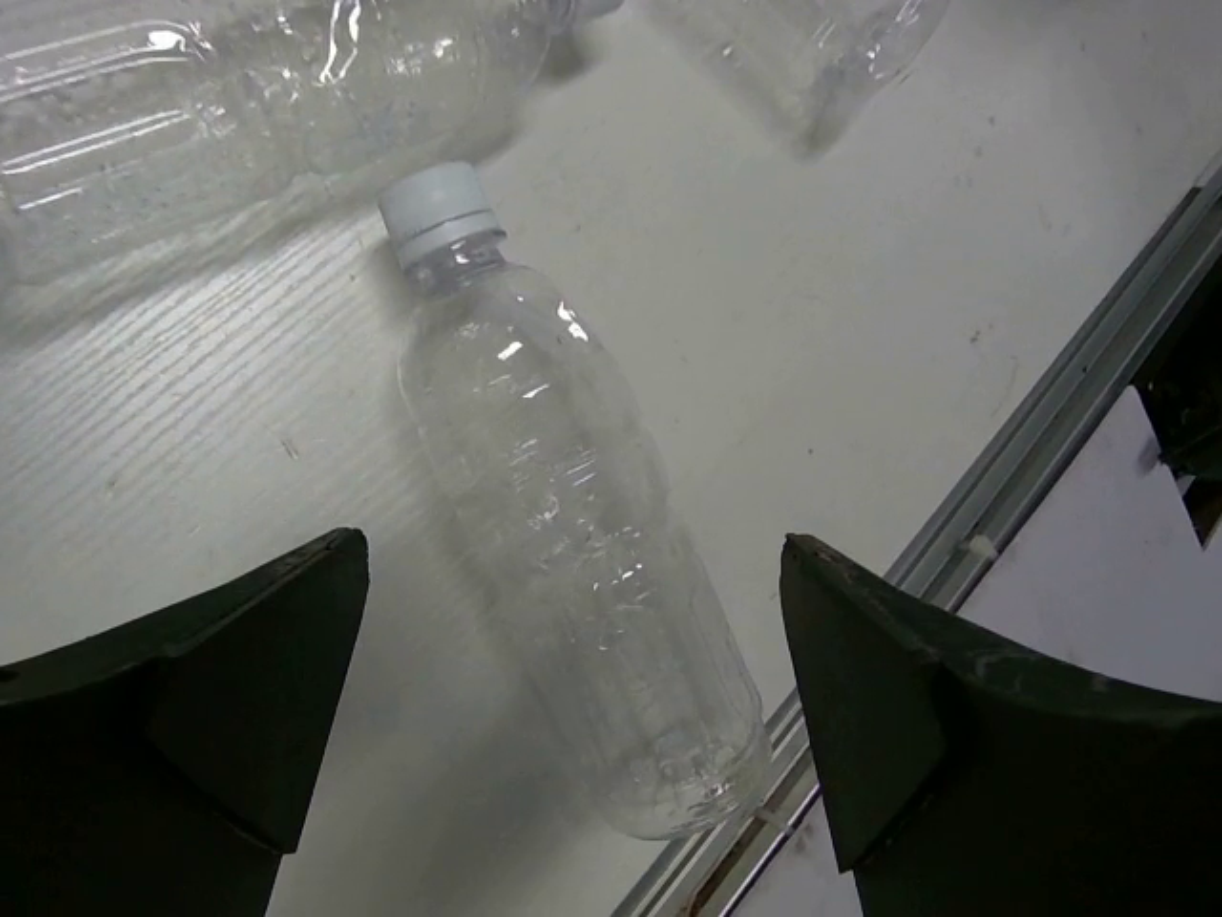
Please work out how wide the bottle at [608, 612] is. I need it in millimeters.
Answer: 75
